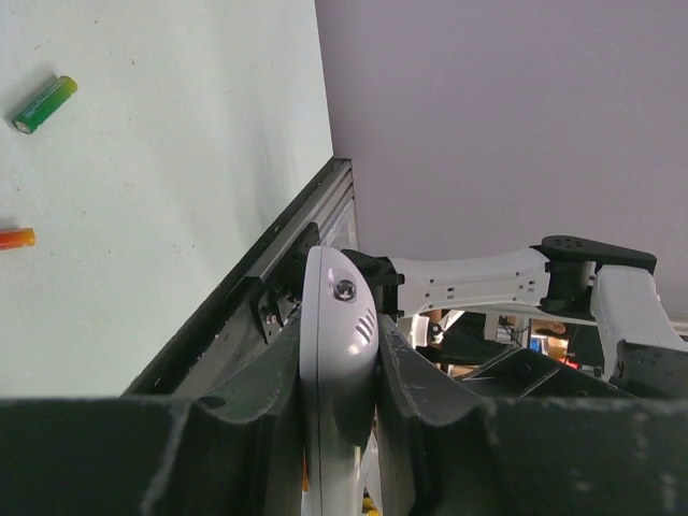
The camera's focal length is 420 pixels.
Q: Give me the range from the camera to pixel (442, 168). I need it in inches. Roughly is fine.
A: 29 in.
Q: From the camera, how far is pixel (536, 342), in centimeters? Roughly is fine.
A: 108 cm.
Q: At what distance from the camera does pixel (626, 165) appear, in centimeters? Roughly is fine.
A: 66 cm.
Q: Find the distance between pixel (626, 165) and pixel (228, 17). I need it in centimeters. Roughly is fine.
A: 62 cm.
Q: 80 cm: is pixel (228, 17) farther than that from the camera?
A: No.
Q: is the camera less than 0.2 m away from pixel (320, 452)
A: Yes.
